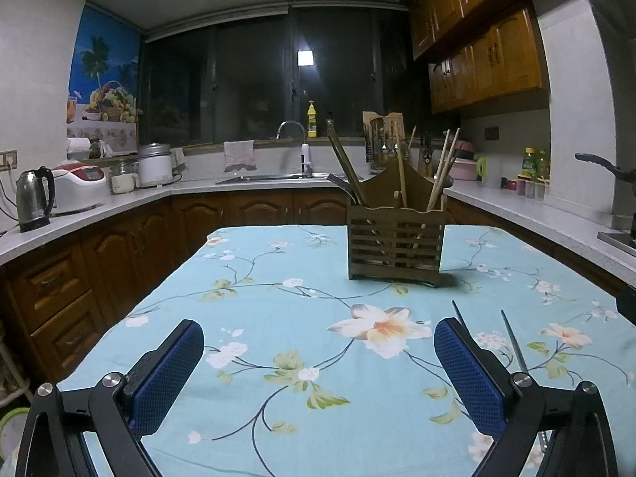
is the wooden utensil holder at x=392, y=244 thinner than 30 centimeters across yep
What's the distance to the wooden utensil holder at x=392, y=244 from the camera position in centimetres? 40.2 centimeters
